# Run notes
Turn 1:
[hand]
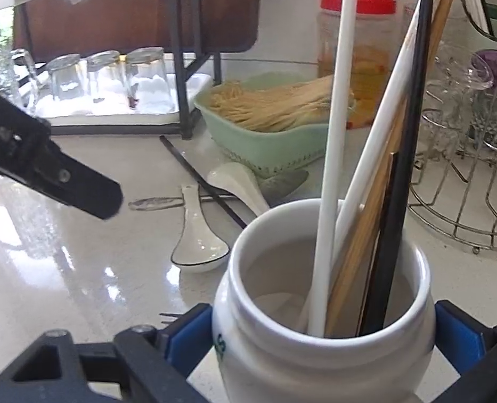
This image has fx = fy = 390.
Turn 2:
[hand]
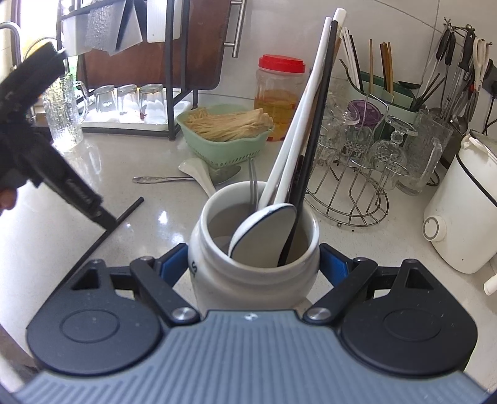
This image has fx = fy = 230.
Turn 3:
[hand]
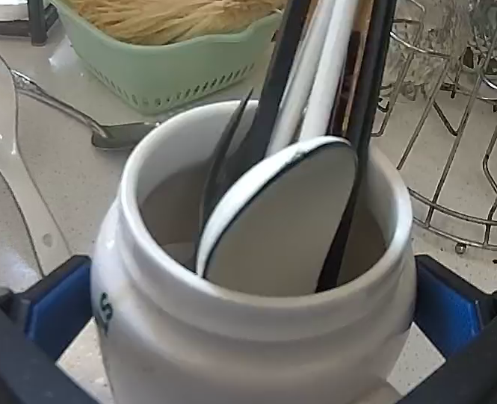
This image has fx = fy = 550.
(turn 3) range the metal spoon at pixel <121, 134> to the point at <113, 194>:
4.2 centimeters.
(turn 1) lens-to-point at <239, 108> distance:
39.7 centimeters.
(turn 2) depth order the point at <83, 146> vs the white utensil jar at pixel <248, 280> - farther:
The point at <83, 146>.
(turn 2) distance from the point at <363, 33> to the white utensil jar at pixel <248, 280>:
53.3 centimeters.
